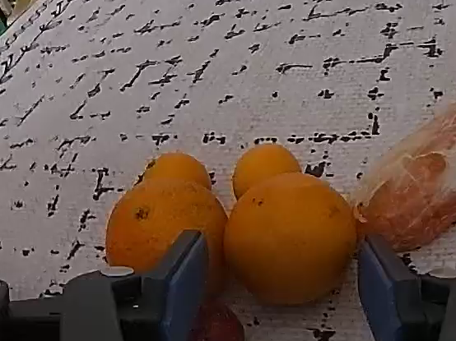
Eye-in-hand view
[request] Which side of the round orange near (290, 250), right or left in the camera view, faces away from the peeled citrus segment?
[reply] Left.
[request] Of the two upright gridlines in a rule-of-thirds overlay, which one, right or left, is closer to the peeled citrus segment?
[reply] Right.
